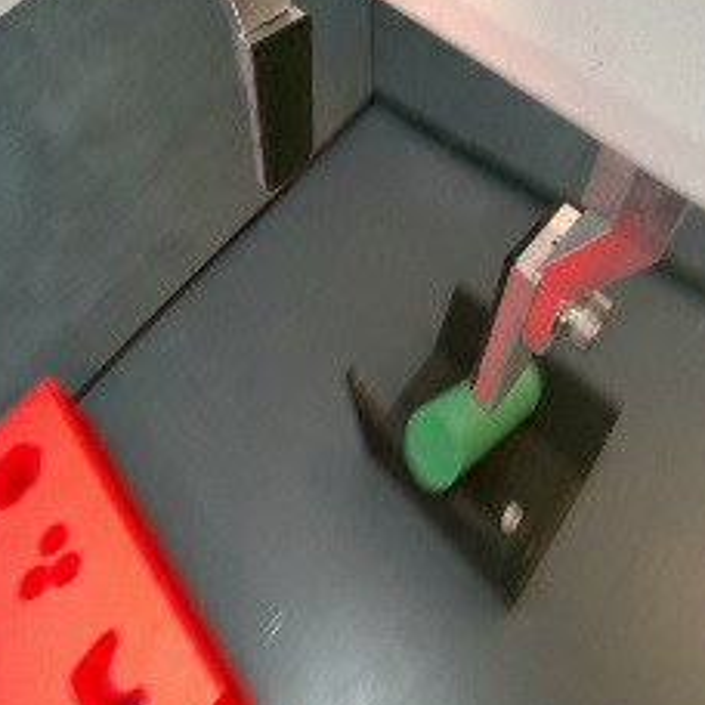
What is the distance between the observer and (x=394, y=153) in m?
0.47

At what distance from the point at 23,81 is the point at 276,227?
217 millimetres

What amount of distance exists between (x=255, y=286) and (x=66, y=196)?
16.2cm

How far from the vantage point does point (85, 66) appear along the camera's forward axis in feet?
1.29

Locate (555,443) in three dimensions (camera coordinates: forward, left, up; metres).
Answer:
(0.307, -0.128, -0.043)

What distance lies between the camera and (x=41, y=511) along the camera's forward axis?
302 mm

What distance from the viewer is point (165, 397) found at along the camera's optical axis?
388 millimetres

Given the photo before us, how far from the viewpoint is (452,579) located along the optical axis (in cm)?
29.2

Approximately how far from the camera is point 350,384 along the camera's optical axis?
281mm

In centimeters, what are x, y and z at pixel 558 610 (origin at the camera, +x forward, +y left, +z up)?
(27.4, -11.7, -11.0)

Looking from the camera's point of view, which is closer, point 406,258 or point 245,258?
point 406,258

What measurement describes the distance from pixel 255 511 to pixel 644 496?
0.25m

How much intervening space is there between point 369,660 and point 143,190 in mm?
334

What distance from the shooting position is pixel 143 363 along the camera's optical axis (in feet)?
1.34

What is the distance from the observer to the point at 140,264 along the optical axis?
416 mm

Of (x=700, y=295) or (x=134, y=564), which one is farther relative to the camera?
(x=700, y=295)

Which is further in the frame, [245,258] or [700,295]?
[245,258]
